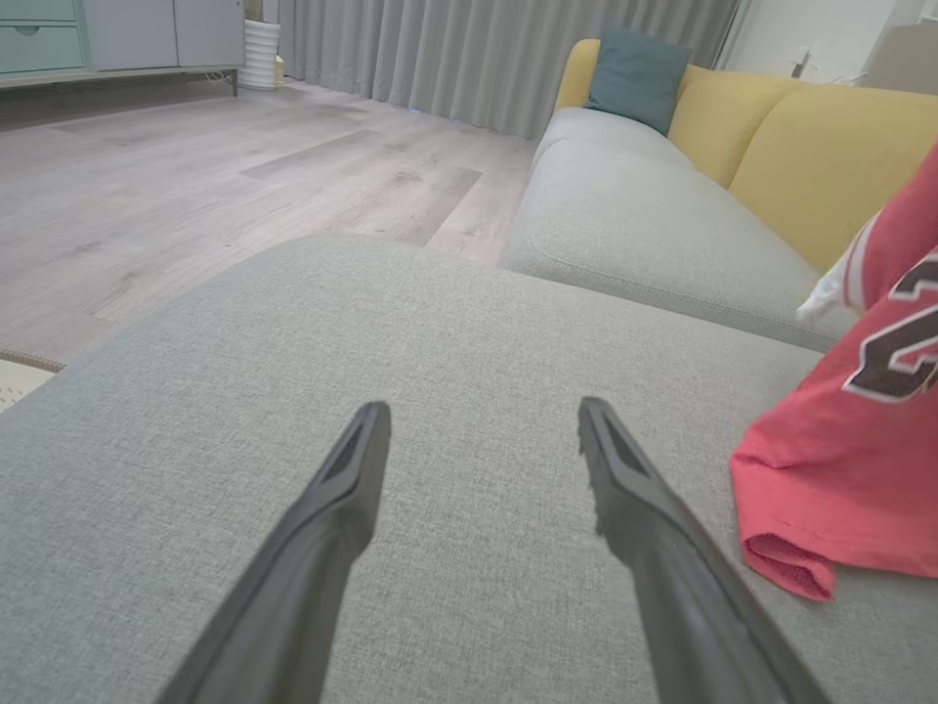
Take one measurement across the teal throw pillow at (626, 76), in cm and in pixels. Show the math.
Actual size: about 42.2 cm
Opposite edges: (596, 67), (676, 91)
Size in the image = sqrt((676 - 596)^2 + (91 - 67)^2) = 84 px
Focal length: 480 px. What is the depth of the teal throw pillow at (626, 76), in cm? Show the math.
Distance from the camera = focal length * actual size / size in the image = 480 * 42.2 / 84 = 241.1 cm
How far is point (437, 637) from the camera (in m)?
0.188
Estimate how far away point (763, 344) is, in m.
0.455
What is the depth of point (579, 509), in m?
0.243
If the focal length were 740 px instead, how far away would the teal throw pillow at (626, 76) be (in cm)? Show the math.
Distance from the camera = focal length * actual size / size in the image = 740 * 42.2 / 84 = 371.8 cm
